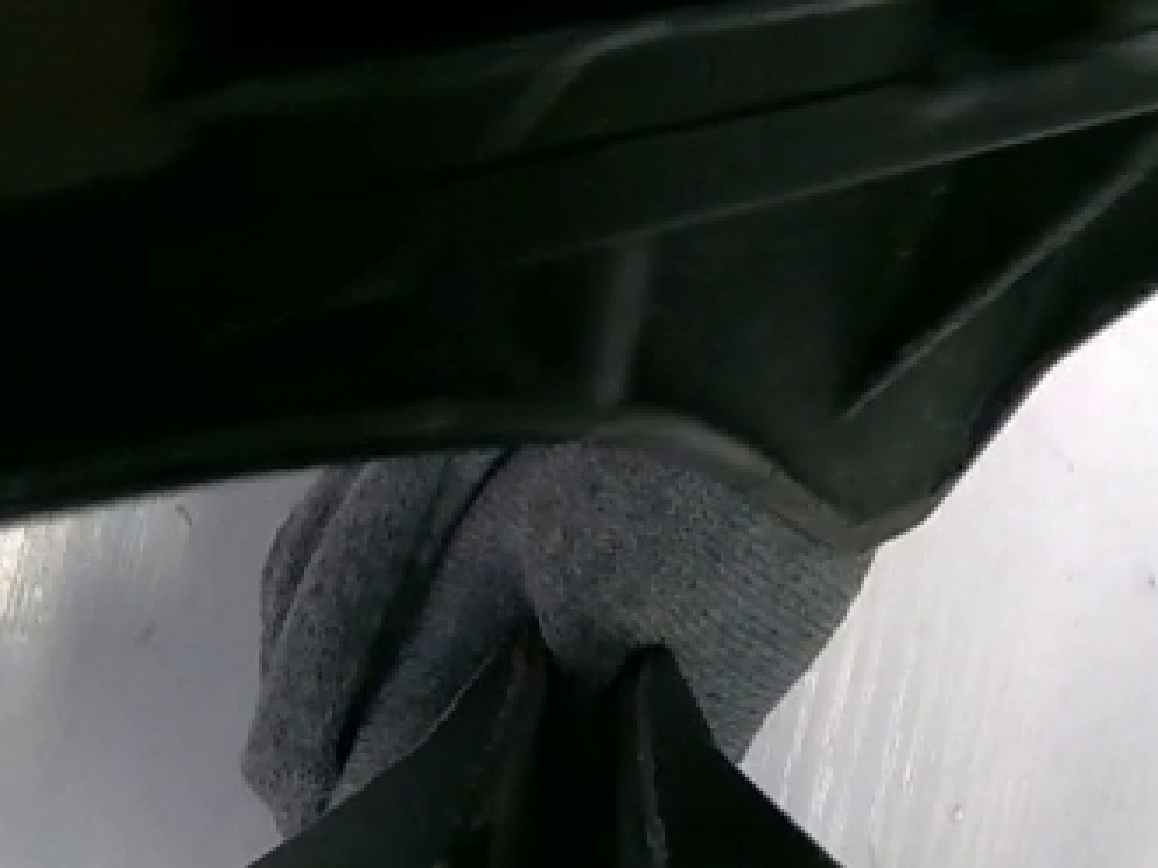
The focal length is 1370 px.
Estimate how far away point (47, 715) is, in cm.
15.3
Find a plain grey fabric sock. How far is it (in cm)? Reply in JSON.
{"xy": [407, 568], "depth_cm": 14.1}
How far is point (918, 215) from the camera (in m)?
0.09
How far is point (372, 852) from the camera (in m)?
0.09
